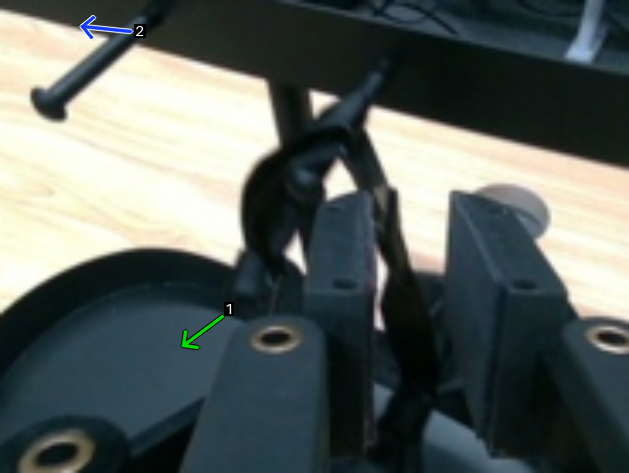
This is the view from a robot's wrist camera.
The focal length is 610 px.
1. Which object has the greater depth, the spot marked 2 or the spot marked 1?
the spot marked 1
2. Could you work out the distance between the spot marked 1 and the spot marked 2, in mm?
about 175 mm
